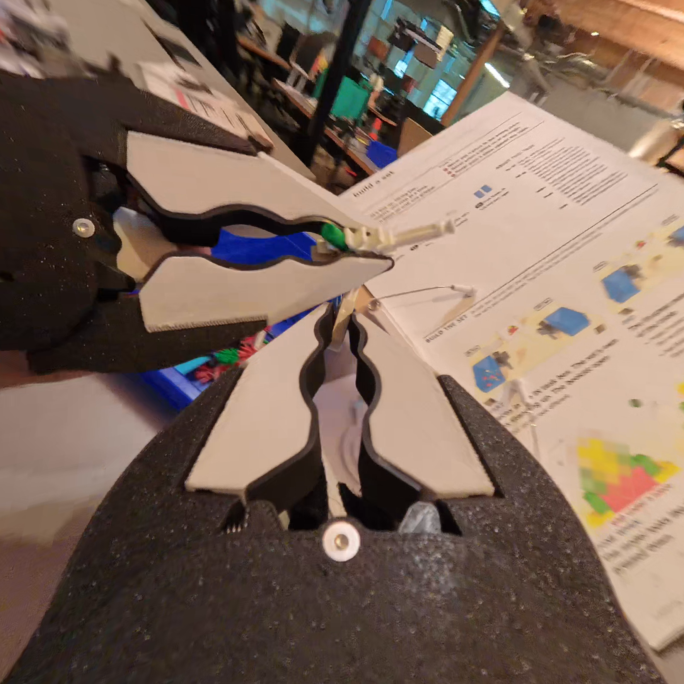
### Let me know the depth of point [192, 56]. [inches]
43.6 inches

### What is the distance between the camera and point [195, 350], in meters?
0.111 meters

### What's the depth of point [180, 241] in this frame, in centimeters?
13.0 centimeters

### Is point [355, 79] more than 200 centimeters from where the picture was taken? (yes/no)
yes

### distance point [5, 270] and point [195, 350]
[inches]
2.1 inches

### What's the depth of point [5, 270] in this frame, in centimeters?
8.9 centimeters

